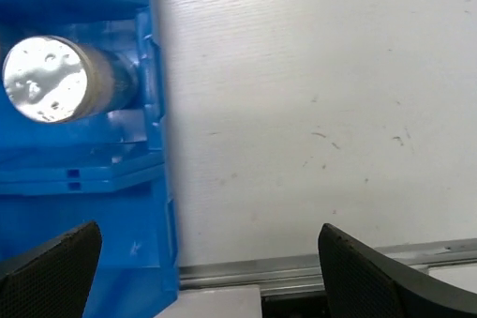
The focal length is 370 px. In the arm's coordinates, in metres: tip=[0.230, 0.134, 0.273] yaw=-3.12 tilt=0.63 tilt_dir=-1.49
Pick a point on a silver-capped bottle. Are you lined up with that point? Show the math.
Silver-capped bottle: at (58, 80)
Where the gripper would land if lowered straight down: (229, 144)
Gap right in the image ≈ -0.110 m
Gap up in the image ≈ 0.063 m
Image right, in the arm's axes = (cos(yaw), sin(yaw)) = (cos(-3.12), sin(-3.12)) = (-1.000, -0.022)
Image up, in the arm's axes = (-sin(yaw), cos(yaw)) = (0.022, -1.000)
Move = gap right × image right + gap up × image up = -0.110 × (-1.000, -0.022) + 0.063 × (0.022, -1.000) = (0.111, -0.061) m
Target = tip + move = (0.230, 0.134) + (0.111, -0.061) = (0.341, 0.073) m
Length of the move = √(0.111² + (-0.061)²) = 0.127 m
Lined up (within 0.02 m)? 0.127 ≥ 0.02, so no
